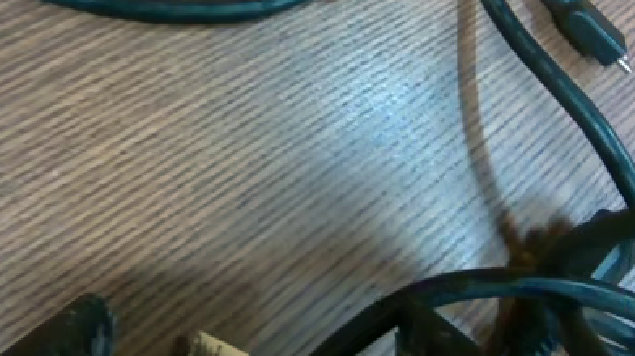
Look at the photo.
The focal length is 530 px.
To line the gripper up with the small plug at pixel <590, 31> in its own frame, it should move 102 mm to the right and 32 mm up.
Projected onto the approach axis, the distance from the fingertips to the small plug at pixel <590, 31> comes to 87 mm.
